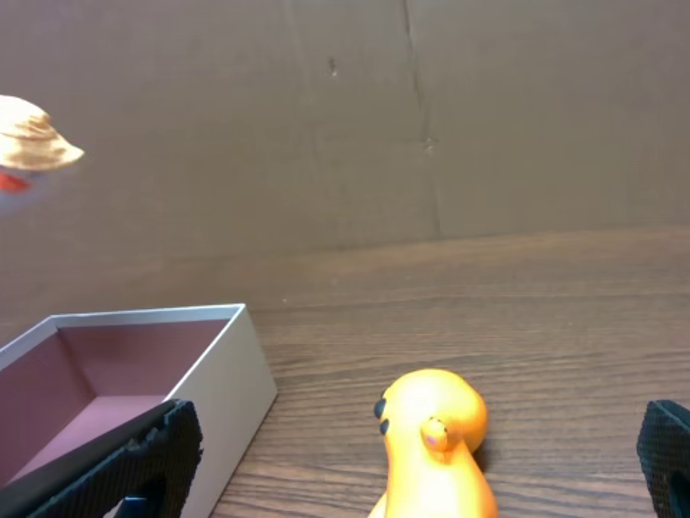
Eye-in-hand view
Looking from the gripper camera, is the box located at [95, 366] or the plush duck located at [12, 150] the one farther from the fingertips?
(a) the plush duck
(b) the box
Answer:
(b) the box
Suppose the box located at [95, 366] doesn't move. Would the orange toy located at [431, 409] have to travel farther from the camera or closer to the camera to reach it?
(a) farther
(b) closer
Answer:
(a) farther
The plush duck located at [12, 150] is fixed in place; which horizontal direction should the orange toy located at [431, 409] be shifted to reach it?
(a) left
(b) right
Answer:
(a) left
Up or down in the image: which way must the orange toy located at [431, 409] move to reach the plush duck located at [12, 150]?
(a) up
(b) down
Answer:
(a) up
